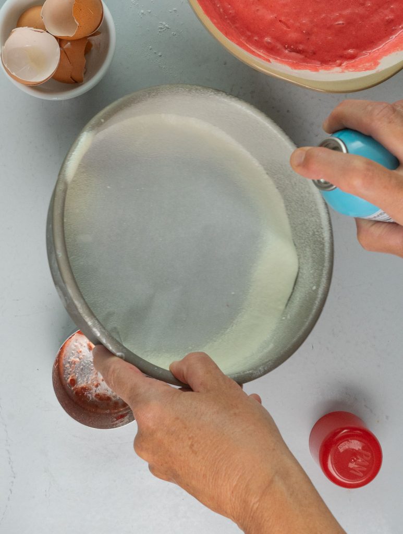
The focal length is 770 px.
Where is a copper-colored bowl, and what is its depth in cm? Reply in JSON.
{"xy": [86, 387], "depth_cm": 71.7}
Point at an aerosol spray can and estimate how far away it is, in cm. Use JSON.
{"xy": [359, 149], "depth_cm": 56.6}
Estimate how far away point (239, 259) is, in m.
0.68
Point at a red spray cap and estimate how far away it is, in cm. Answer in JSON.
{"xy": [345, 449], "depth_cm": 69.6}
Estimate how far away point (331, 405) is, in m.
0.75
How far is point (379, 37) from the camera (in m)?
0.68
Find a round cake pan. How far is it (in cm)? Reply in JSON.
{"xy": [119, 218], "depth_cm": 64.9}
